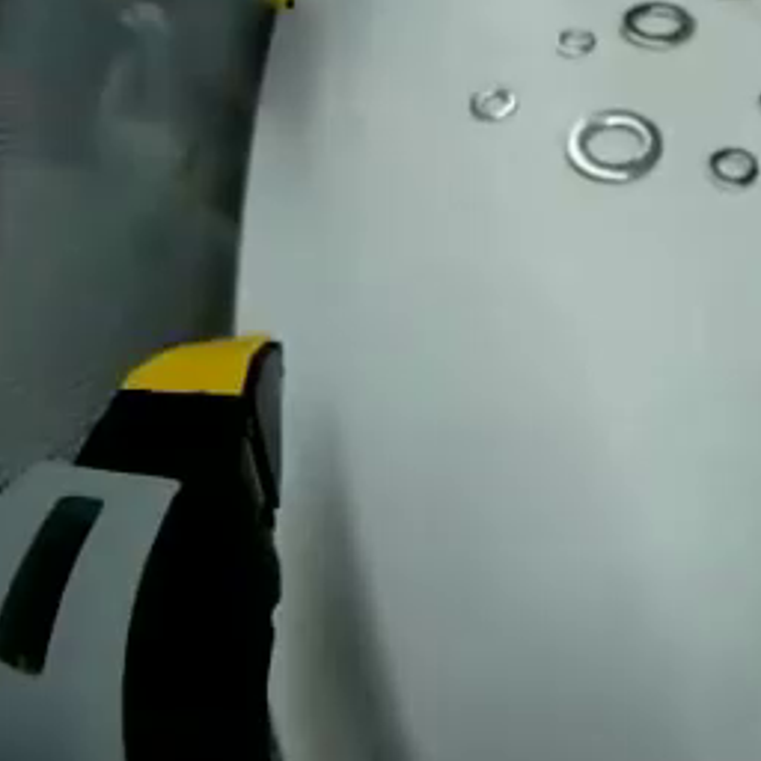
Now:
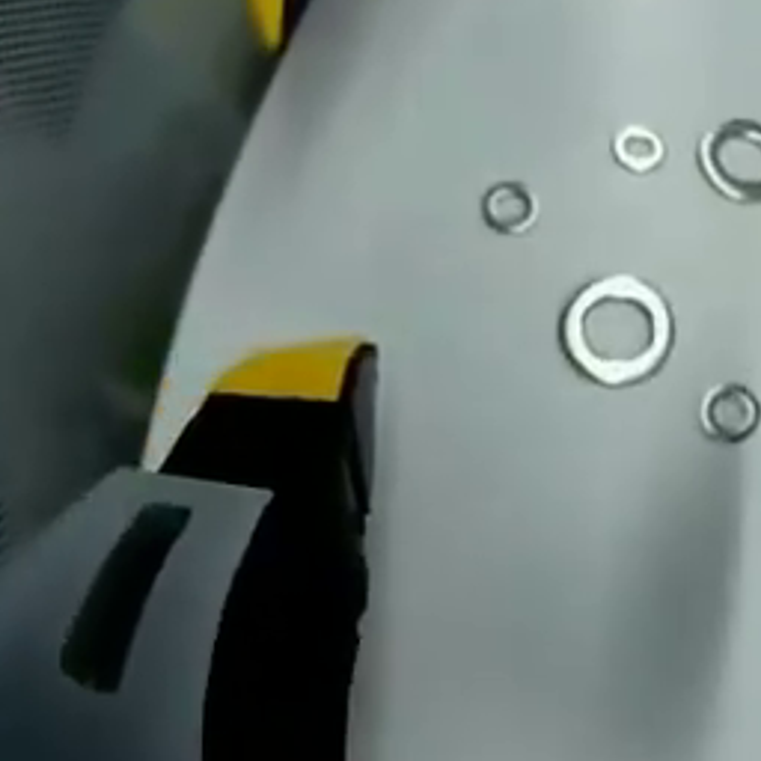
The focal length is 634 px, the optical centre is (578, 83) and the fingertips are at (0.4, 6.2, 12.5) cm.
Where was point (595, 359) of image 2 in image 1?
[604, 168]
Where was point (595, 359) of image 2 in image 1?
[604, 168]
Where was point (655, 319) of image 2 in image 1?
[638, 131]
